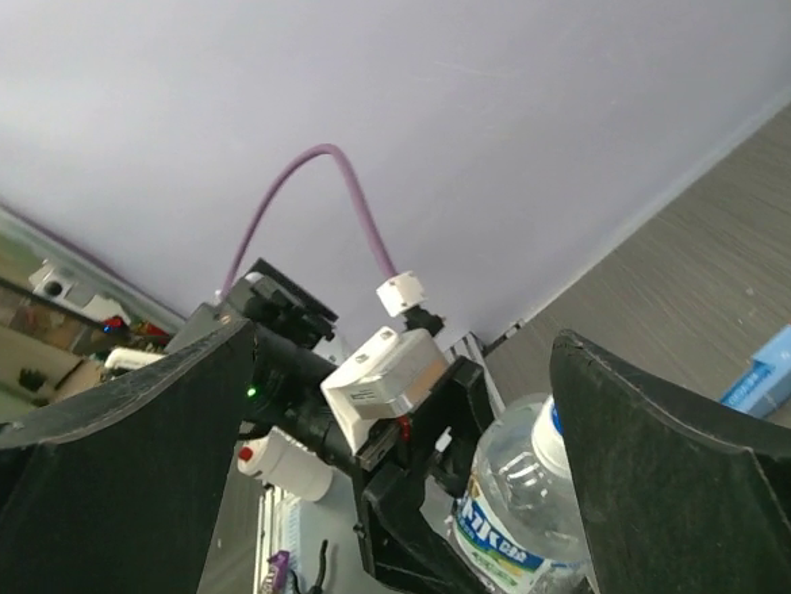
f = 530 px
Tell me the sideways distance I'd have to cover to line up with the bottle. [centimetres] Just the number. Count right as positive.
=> 4.9
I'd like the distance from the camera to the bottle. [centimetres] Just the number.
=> 22.5
